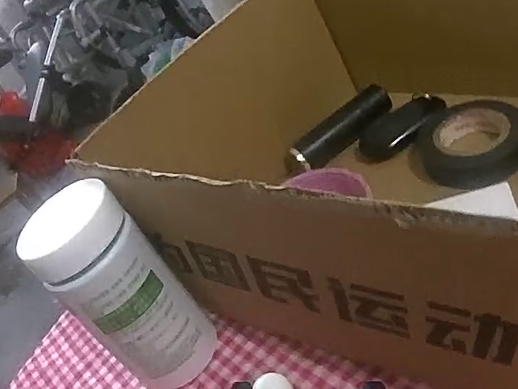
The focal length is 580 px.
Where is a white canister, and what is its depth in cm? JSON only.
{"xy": [80, 244], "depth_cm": 22.2}
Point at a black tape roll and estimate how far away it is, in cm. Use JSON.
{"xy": [457, 160], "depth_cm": 29.6}
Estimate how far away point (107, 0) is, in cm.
140.7
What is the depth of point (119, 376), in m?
0.306
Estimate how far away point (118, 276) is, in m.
0.236
